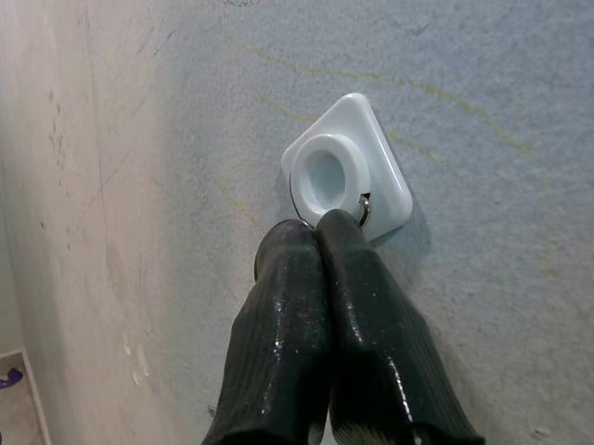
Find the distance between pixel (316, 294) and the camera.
6.6 centimetres.
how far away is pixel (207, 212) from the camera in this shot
17.6 centimetres.
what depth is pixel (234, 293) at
16.4 centimetres.
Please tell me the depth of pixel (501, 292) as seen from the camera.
8.3 centimetres.
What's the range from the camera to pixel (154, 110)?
21.2 centimetres.
